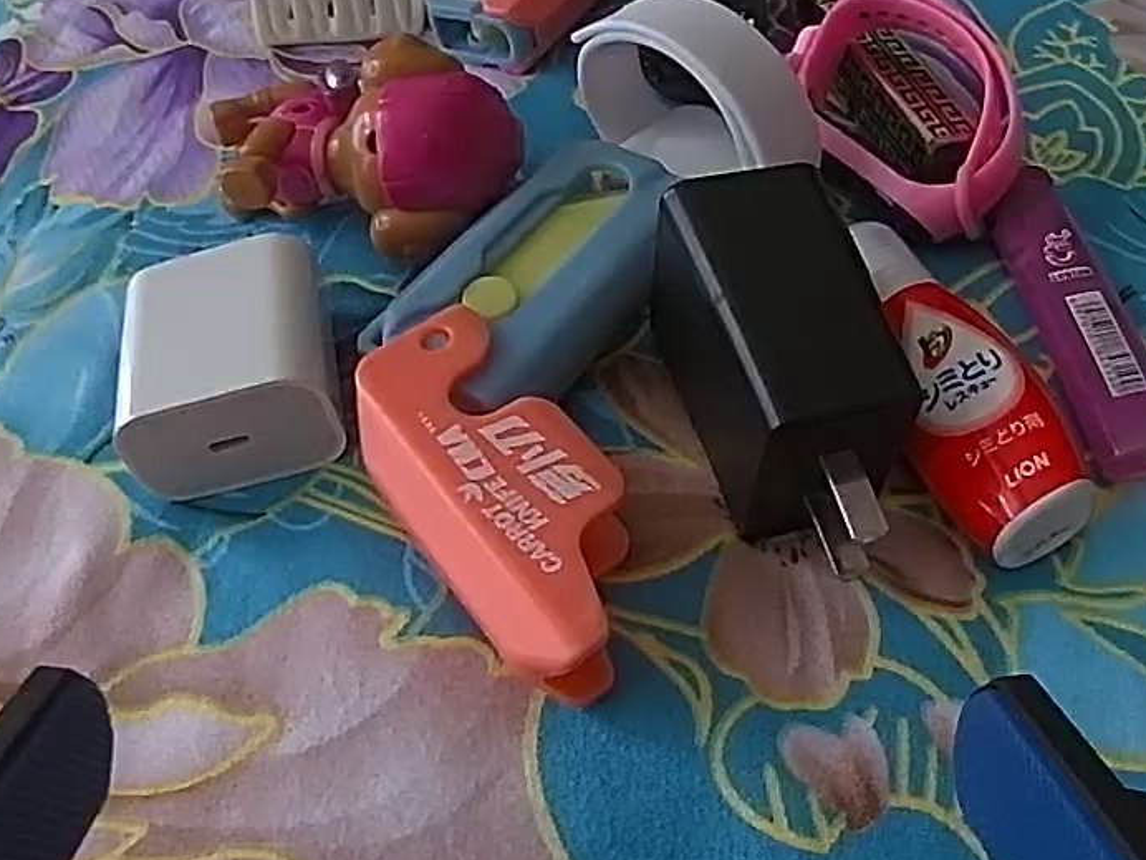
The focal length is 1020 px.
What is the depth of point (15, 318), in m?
0.231
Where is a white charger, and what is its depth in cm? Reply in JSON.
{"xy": [226, 350], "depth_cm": 18.2}
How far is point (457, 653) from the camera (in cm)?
16.3
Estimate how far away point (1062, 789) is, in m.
0.081
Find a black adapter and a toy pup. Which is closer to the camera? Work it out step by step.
Black adapter: at (777, 342), depth ≈ 15.2 cm
Toy pup: at (419, 140), depth ≈ 20.6 cm
Compare the depths: 15.2 < 20.6
Answer: black adapter
